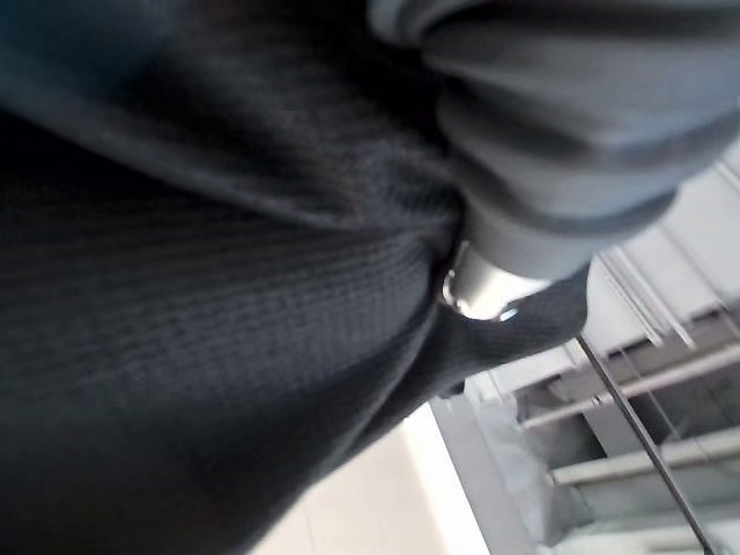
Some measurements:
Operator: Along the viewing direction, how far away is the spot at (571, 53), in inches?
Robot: 1.7 inches
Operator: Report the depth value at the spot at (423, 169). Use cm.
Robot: 7.6 centimetres
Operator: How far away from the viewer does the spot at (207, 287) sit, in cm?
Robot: 7.7 centimetres
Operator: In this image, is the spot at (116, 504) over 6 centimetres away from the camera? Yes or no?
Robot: Yes
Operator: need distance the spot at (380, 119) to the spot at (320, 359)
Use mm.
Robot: 59 millimetres
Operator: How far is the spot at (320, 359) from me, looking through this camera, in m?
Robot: 0.095 metres
